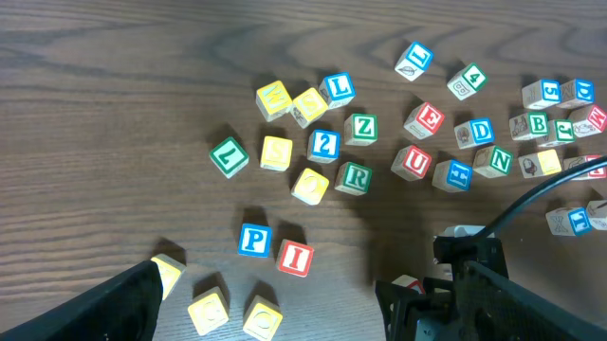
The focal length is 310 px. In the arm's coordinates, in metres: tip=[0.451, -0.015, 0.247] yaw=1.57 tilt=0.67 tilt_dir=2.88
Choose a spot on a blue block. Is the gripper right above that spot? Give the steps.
Blue block: at (256, 233)
Going straight down, the gripper lands at: (258, 245)
Offset right in the image ≈ -0.002 m
Offset up in the image ≈ 0.012 m
Image right, in the arm's axes = (cos(yaw), sin(yaw)) = (cos(1.57), sin(1.57)) = (0.001, 1.000)
Image up, in the arm's axes = (-sin(yaw), cos(yaw)) = (-1.000, 0.001)
Move = offset right * image right + offset up * image up = -0.002 * (0.001, 1.000) + 0.012 * (-1.000, 0.001) = (-0.012, -0.002) m
Goal = tip + move = (0.451, -0.015) + (-0.012, -0.002) = (0.439, -0.017) m
Distance to move = sqrt((-0.012)^2 + (-0.002)^2) = 0.012 m
Lined up (within 0.02 m)? 0.012 < 0.02, so yes
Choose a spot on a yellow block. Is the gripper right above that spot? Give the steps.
Yellow block: at (207, 311)
Going straight down, the gripper lands at: (258, 245)
Offset right in the image ≈ -0.046 m
Offset up in the image ≈ -0.061 m
Image right, in the arm's axes = (cos(yaw), sin(yaw)) = (cos(1.57), sin(1.57)) = (0.001, 1.000)
Image up, in the arm's axes = (-sin(yaw), cos(yaw)) = (-1.000, 0.001)
Move = offset right * image right + offset up * image up = -0.046 * (0.001, 1.000) + (-0.061) * (-1.000, 0.001) = (0.061, -0.046) m
Goal = tip + move = (0.451, -0.015) + (0.061, -0.046) = (0.512, -0.061) m
Distance to move = sqrt(0.061^2 + (-0.046)^2) = 0.076 m
Lined up (within 0.02 m)? 0.076 >= 0.02, so no
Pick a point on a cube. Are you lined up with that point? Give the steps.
Cube: at (467, 83)
Going straight down, the gripper lands at: (258, 245)
Offset right in the image ≈ 0.256 m
Offset up in the image ≈ 0.203 m
Image right, in the arm's axes = (cos(yaw), sin(yaw)) = (cos(1.57), sin(1.57)) = (0.001, 1.000)
Image up, in the arm's axes = (-sin(yaw), cos(yaw)) = (-1.000, 0.001)
Move = offset right * image right + offset up * image up = 0.256 * (0.001, 1.000) + 0.203 * (-1.000, 0.001) = (-0.203, 0.256) m
Goal = tip + move = (0.451, -0.015) + (-0.203, 0.256) = (0.248, 0.241) m
Distance to move = sqrt((-0.203)^2 + 0.256^2) = 0.327 m
Lined up (within 0.02 m)? 0.327 >= 0.02, so no
